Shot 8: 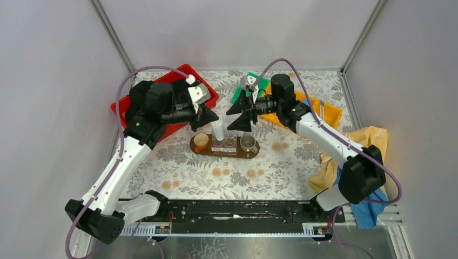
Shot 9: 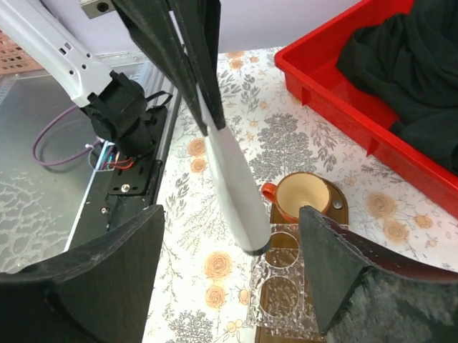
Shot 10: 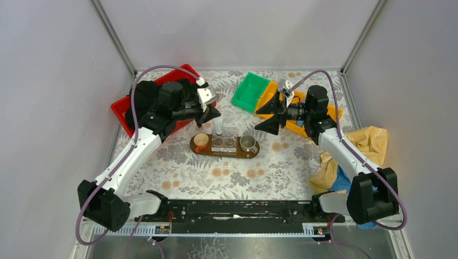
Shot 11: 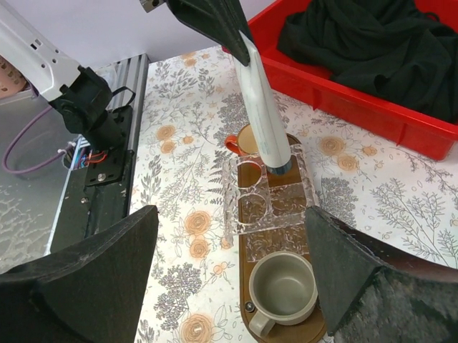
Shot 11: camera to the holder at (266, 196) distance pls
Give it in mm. Approximately 329 millimeters
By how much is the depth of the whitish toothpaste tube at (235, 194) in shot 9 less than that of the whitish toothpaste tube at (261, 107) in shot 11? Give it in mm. 79 millimeters
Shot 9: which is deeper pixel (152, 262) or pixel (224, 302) Pixel (224, 302)
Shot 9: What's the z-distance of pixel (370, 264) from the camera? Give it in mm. Approximately 77 millimeters
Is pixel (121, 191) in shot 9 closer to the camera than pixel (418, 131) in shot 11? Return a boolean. False
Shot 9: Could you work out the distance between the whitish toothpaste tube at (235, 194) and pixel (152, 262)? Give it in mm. Approximately 60 millimeters
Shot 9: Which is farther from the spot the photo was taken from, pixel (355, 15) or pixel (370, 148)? Pixel (355, 15)
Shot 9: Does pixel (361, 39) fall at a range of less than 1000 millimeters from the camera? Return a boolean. True
